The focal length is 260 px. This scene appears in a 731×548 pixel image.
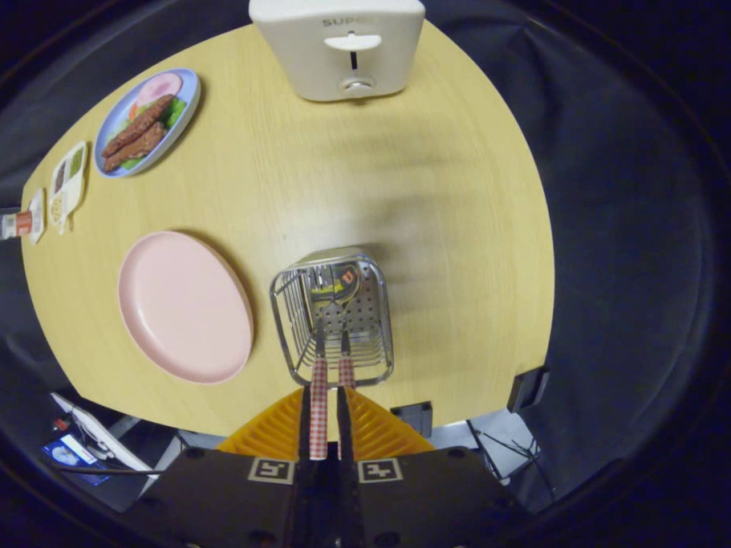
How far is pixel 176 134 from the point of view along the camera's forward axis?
0.662 feet

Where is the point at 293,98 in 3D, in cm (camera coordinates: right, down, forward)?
(-7.5, -23.9, 22.6)

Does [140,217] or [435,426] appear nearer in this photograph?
[140,217]

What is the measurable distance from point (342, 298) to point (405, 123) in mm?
236

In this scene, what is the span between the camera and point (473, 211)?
0.27 meters

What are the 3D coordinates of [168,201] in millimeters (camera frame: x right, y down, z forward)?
(-238, -106, 236)

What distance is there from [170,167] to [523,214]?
17.56 inches

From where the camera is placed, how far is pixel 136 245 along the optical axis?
8.33 inches

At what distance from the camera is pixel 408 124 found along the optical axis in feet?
0.80

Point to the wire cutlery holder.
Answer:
[334, 322]

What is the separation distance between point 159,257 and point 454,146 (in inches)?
15.04

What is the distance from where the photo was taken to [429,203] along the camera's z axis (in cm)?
26.0

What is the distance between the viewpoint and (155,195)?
0.23m

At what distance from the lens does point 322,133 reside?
0.24 m

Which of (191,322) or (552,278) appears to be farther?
(552,278)

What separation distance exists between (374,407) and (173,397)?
395 mm

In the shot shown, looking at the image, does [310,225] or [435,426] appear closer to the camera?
[310,225]

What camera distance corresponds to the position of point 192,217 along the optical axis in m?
0.24
